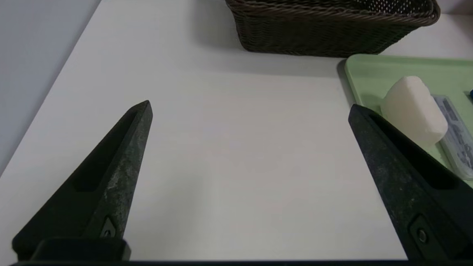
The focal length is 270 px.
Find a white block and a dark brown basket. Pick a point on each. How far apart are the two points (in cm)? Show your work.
White block: at (411, 111), depth ≈ 30.5 cm
Dark brown basket: at (329, 12), depth ≈ 33.3 cm
Gap in the image plane ≈ 15.2 cm
Depth gap = 33.3 − 30.5 = 2.8 cm
Total distance = √(gap in the image plane² + depth gap²) = √(15.2² + 2.8²) = 15.5 cm
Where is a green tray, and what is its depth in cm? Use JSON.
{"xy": [452, 76], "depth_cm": 41.9}
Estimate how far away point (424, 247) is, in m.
0.076
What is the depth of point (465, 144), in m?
0.327
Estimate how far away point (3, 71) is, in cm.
28.5
